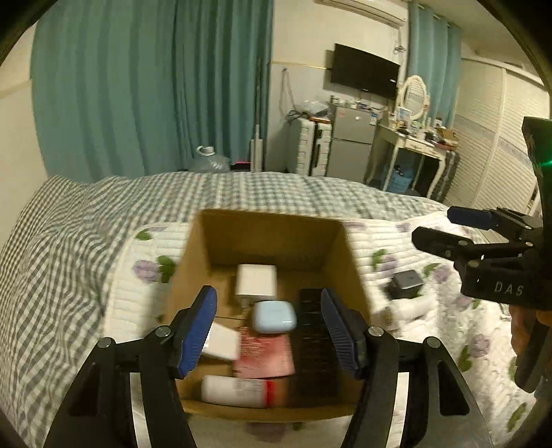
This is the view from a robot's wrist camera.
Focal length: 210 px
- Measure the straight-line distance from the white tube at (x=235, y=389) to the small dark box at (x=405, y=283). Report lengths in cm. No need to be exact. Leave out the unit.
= 31
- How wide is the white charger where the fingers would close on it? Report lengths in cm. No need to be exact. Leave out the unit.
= 6
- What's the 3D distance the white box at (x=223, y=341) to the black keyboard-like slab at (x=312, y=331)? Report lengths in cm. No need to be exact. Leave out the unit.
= 11
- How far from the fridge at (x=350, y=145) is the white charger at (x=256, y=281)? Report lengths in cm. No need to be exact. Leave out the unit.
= 175
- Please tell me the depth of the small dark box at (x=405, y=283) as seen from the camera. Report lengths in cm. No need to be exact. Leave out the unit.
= 30
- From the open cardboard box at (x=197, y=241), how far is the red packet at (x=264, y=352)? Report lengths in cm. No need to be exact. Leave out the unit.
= 16
